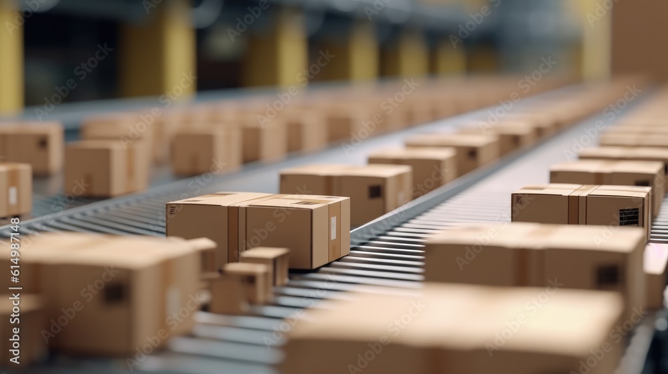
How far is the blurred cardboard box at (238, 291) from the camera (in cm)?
388.9
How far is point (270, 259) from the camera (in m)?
4.238
